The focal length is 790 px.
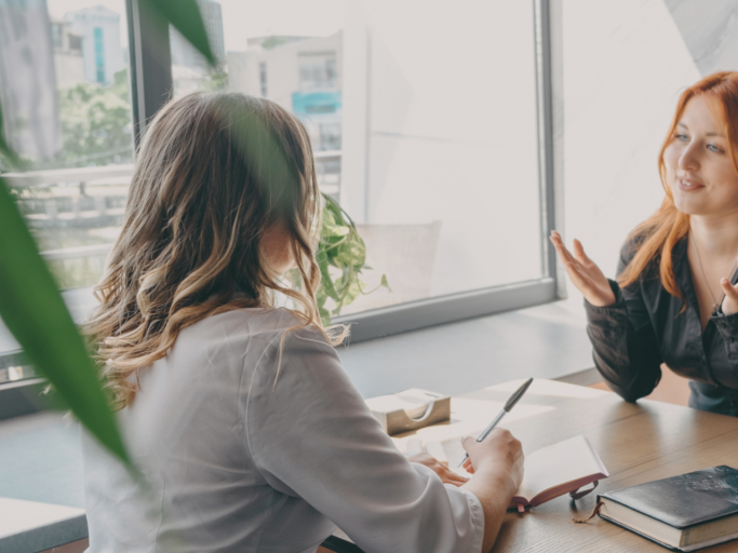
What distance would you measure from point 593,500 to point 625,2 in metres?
2.06

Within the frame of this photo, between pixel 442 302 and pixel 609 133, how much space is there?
0.87m

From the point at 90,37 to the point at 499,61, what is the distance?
2.85m

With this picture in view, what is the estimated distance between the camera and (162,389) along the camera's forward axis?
992 millimetres

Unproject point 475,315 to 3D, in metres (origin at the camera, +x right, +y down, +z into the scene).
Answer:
(0.40, 0.15, 2.93)

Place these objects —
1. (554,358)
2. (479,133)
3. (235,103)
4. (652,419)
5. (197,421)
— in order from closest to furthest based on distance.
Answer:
(235,103)
(197,421)
(652,419)
(554,358)
(479,133)

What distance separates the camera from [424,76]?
2780 millimetres

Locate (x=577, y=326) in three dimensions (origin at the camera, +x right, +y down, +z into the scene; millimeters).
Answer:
(749, 181, 2790)

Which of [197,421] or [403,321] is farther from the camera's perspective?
[403,321]

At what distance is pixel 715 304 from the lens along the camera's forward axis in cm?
160

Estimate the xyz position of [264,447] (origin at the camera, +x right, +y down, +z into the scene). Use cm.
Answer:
(-12, 20, 95)

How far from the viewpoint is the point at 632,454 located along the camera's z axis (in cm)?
138

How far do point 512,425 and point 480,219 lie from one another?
4.76 ft

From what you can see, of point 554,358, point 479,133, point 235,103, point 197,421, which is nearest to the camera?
point 235,103

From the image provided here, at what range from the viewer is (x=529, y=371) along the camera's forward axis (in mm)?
2215

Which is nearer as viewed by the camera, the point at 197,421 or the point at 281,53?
the point at 197,421

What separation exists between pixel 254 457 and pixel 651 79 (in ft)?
7.27

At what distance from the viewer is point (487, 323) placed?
9.37 feet

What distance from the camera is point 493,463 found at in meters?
1.20

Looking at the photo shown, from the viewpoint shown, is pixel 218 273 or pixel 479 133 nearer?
pixel 218 273

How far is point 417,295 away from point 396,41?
34.6 inches

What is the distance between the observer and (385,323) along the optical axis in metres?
2.66

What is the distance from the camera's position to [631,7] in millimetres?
2680
